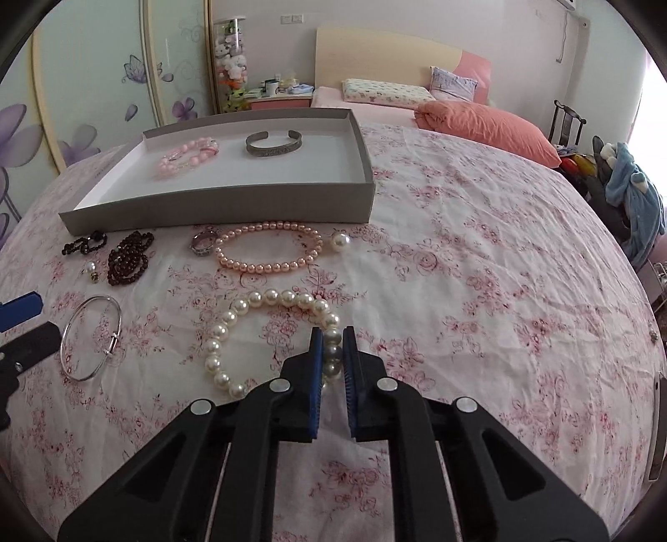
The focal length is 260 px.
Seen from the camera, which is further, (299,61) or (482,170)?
(299,61)

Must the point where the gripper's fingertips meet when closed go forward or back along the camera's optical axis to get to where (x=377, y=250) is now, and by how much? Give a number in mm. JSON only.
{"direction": "forward", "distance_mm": 42}

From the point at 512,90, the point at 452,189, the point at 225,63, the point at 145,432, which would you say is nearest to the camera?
the point at 145,432

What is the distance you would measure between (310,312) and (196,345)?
0.219ft

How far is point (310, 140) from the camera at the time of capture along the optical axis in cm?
28.2

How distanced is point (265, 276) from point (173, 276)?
6.6 cm

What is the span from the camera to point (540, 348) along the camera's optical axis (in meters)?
0.123

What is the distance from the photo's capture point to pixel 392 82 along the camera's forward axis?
1.615 metres

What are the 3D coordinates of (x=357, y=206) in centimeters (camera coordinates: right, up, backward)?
(1.6, 4.4, -17.3)

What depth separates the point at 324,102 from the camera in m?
1.387

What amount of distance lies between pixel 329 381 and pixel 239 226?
5.02 inches

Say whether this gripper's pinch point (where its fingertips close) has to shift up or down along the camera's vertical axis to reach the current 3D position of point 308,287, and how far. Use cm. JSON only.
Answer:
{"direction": "up", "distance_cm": 2.6}

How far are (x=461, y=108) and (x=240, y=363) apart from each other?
127.6 cm

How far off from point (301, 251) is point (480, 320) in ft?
0.402

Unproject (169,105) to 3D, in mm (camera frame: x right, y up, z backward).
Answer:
(-1037, 1049, -1135)

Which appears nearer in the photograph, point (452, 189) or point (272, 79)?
point (452, 189)

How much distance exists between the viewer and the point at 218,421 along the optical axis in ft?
0.200

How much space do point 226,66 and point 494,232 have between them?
2.139 meters

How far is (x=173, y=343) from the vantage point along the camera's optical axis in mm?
120

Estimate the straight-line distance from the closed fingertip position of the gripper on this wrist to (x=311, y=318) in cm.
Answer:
1.9

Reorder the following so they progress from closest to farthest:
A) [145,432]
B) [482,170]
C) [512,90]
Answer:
[145,432] < [482,170] < [512,90]

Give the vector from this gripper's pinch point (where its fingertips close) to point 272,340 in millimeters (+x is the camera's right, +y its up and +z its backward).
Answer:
(-32, 1, 2)

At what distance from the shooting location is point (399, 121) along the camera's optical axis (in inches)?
48.24

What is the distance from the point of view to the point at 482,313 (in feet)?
0.462

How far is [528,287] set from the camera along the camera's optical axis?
15.6cm

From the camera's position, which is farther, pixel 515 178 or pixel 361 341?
pixel 515 178

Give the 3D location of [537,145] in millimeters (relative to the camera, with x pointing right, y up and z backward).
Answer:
(967, 593, -816)
